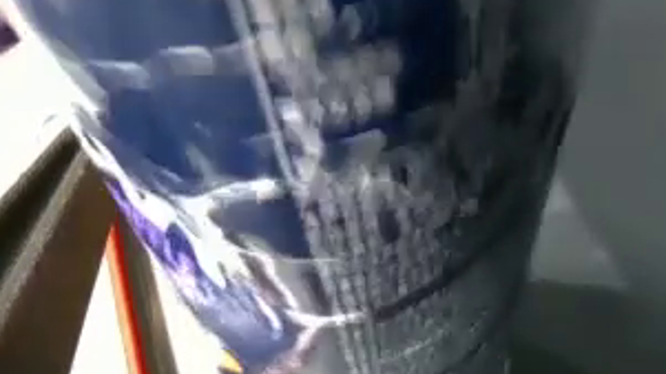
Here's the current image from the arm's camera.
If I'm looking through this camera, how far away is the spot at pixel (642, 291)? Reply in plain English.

Approximately 203 millimeters.

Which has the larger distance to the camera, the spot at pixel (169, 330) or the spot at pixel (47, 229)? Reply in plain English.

My answer is the spot at pixel (169, 330).

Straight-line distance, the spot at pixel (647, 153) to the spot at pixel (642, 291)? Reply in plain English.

Somewhere around 48 millimeters.

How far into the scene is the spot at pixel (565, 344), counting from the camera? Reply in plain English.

Roughly 200 millimeters.

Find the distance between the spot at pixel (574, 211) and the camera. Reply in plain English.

I'd estimate 219 millimeters.

